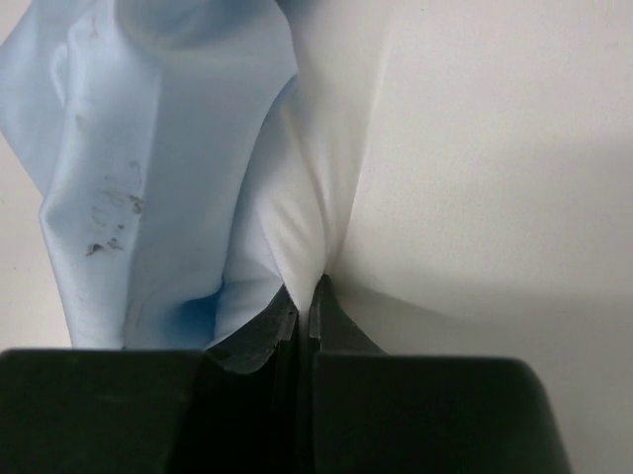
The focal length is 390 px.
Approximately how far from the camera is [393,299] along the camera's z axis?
0.137m

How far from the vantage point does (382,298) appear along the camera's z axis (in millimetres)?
138

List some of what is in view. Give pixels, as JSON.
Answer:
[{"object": "pillowcase", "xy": [148, 158]}]

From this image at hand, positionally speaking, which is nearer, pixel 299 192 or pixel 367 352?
pixel 367 352

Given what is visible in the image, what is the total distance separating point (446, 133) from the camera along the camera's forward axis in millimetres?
130

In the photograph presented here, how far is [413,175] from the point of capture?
132mm

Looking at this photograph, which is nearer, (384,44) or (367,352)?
(367,352)

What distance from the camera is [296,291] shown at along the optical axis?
0.121 m

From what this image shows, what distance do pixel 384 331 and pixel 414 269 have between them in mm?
26

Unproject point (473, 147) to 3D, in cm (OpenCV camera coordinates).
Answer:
(4.8, -2.8, 12.7)

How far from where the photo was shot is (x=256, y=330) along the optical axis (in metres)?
0.090

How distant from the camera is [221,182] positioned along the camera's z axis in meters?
0.146

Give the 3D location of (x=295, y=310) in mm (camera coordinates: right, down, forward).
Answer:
(-8, 21, 106)

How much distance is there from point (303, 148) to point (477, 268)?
7.3 cm

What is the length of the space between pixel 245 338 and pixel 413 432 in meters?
0.062

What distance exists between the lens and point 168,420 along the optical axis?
30 millimetres

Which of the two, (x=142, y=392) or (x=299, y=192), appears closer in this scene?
(x=142, y=392)
